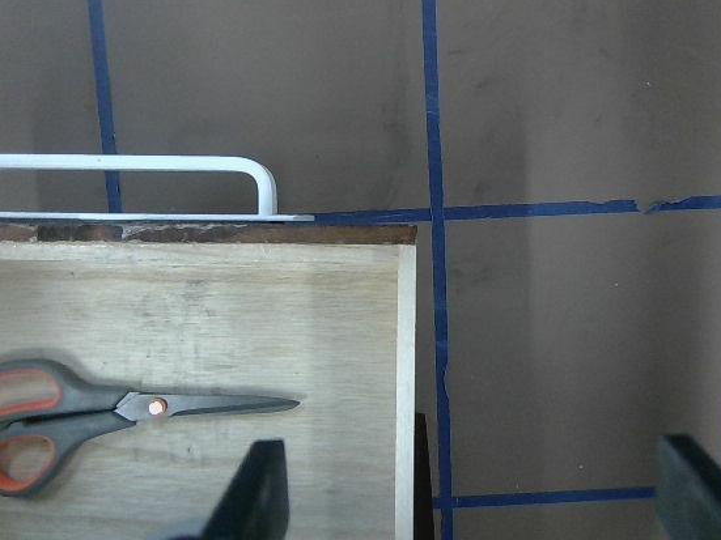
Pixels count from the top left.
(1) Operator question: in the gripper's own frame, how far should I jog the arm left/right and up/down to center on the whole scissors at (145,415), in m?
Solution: left by 0.174 metres; down by 0.070 metres
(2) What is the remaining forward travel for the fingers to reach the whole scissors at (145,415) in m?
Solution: approximately 0.190 metres
